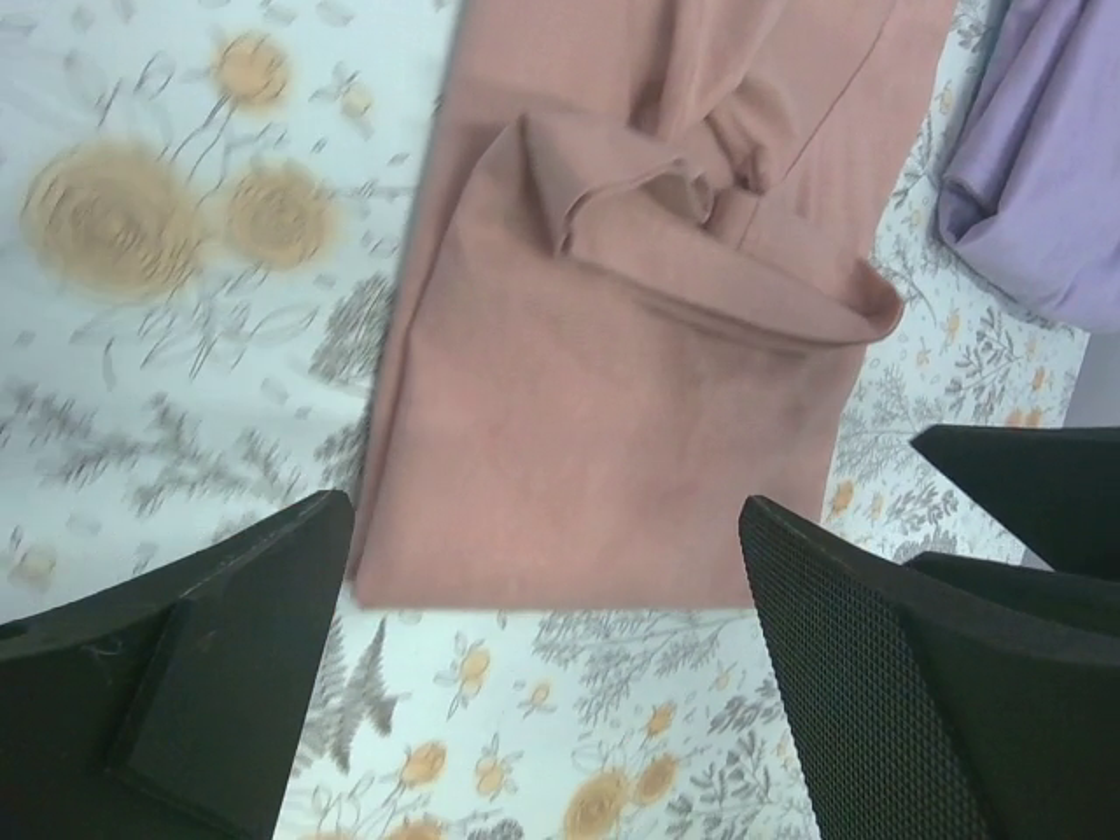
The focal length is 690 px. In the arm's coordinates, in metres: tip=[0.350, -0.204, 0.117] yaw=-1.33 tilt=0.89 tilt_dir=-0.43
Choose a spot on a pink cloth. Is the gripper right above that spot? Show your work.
Pink cloth: pixel (643, 305)
Going straight down, the gripper lands at: (358, 426)
Offset right in the image ≈ 0.112 m
Offset up in the image ≈ 0.037 m
Image right, in the arm's axes = (cos(yaw), sin(yaw)) = (cos(-1.33), sin(-1.33)) = (0.238, -0.971)
Image up, in the arm's axes = (-sin(yaw), cos(yaw)) = (0.971, 0.238)
Move = offset right * image right + offset up * image up = 0.112 * (0.238, -0.971) + 0.037 * (0.971, 0.238) = (0.063, -0.100) m
Goal = tip + move = (0.350, -0.204) + (0.063, -0.100) = (0.413, -0.304) m
Distance to move = sqrt(0.063^2 + (-0.100)^2) = 0.118 m
Lined up (within 0.02 m)? 0.118 >= 0.02, so no
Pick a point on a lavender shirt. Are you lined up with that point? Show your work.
Lavender shirt: pixel (1028, 209)
Going straight down, the gripper lands at: (358, 426)
Offset right in the image ≈ 0.380 m
Offset up in the image ≈ 0.087 m
Image right, in the arm's axes = (cos(yaw), sin(yaw)) = (cos(-1.33), sin(-1.33)) = (0.238, -0.971)
Image up, in the arm's axes = (-sin(yaw), cos(yaw)) = (0.971, 0.238)
Move = offset right * image right + offset up * image up = 0.380 * (0.238, -0.971) + 0.087 * (0.971, 0.238) = (0.175, -0.348) m
Goal = tip + move = (0.350, -0.204) + (0.175, -0.348) = (0.525, -0.552) m
Distance to move = sqrt(0.175^2 + (-0.348)^2) = 0.390 m
Lined up (within 0.02 m)? 0.390 >= 0.02, so no
